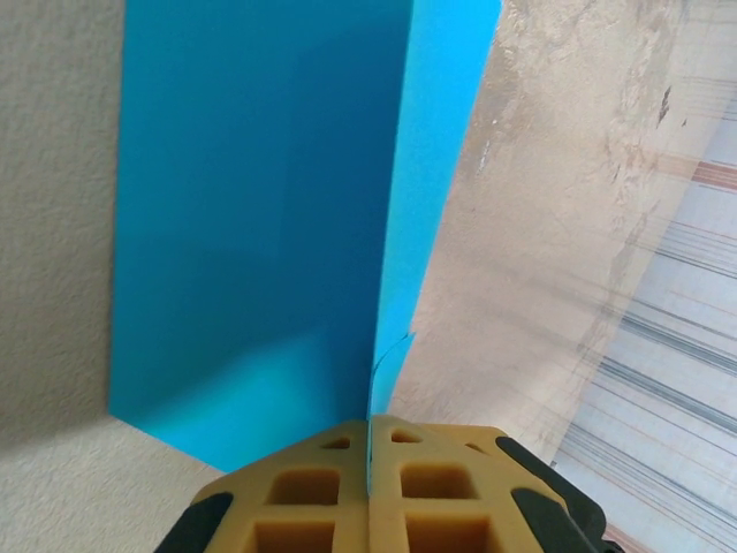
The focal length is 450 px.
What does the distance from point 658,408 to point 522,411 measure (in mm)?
379

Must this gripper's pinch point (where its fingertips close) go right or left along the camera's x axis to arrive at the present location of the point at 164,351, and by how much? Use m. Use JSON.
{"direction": "left", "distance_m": 0.037}

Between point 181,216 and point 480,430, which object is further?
point 480,430

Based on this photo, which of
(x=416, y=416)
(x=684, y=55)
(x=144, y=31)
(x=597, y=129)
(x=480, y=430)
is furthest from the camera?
(x=684, y=55)

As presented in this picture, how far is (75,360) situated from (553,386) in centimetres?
42.2

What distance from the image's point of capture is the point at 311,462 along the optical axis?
0.072 m

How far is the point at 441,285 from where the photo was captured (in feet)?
0.539

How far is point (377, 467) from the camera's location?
69mm

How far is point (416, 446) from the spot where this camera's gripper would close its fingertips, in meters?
0.019

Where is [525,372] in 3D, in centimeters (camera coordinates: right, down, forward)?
(11.4, 6.9, 31.4)

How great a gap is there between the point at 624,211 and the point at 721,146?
357mm

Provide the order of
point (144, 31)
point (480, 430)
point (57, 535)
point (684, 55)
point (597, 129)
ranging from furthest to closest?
point (684, 55) → point (597, 129) → point (480, 430) → point (57, 535) → point (144, 31)

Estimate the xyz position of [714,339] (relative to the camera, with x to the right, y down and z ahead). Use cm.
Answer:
(45.3, 8.5, 57.4)

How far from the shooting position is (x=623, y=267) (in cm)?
44.7

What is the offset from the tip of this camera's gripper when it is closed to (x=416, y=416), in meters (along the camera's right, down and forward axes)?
(0.022, 0.028, 0.103)

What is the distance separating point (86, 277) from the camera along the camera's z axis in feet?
0.234

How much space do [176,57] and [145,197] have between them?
21 millimetres

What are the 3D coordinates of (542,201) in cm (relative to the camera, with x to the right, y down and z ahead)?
(8.3, -3.4, 20.7)

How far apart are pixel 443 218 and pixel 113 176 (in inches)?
4.00

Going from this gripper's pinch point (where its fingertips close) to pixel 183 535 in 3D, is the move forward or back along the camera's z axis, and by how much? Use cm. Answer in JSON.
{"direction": "back", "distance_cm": 3.9}

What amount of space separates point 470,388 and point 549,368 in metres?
0.166

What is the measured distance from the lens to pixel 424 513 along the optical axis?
0.058 metres

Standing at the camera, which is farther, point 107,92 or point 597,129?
point 597,129

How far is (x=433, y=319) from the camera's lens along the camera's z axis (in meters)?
0.171

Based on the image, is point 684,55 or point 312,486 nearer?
point 312,486

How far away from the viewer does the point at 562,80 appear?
0.563ft

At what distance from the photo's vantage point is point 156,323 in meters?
0.078
